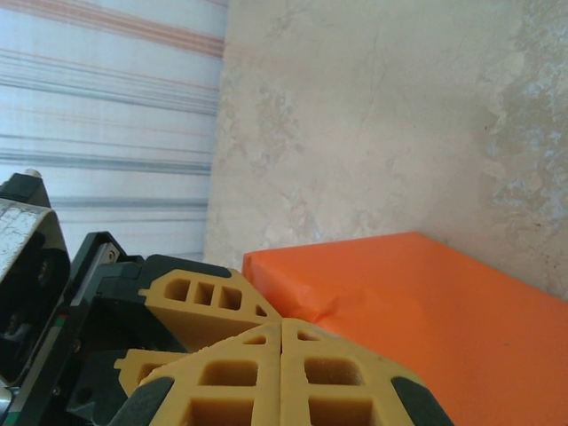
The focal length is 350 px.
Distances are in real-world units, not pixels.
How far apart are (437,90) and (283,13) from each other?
0.266m

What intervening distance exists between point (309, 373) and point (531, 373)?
11.0cm

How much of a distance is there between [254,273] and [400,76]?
212 mm

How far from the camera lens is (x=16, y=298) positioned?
0.103 metres

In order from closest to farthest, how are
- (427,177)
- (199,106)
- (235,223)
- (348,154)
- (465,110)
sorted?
(465,110)
(427,177)
(348,154)
(235,223)
(199,106)

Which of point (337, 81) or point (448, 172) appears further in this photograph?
point (337, 81)

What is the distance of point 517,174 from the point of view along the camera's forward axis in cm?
21.4

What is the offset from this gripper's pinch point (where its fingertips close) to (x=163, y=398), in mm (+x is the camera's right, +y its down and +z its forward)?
(-20, -3, -36)

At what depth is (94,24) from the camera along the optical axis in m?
0.526

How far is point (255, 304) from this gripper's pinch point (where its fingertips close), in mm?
62

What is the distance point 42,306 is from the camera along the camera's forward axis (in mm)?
126

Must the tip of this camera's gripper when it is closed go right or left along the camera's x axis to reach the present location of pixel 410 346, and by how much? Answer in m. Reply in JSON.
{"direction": "right", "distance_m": 0.048}

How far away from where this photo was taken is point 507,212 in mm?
220

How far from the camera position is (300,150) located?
411mm

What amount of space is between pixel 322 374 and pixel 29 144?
61.9cm

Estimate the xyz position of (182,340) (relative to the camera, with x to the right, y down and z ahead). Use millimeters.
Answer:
(-46, 60, 162)

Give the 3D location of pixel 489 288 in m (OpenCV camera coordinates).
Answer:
(0.116, 0.044, 0.194)

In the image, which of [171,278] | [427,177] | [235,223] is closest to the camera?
[171,278]

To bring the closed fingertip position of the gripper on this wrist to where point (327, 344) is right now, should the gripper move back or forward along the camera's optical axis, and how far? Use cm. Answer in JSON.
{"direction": "back", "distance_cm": 1.7}

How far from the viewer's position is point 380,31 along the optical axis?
0.306 meters

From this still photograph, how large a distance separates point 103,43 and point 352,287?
1.873ft

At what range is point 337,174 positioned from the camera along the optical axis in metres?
0.355

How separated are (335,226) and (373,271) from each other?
172 mm

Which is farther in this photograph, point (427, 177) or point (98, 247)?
point (427, 177)

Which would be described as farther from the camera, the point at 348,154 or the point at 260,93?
the point at 260,93

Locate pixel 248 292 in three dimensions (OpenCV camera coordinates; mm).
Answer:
(-15, 37, 158)

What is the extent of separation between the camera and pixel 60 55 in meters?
0.517
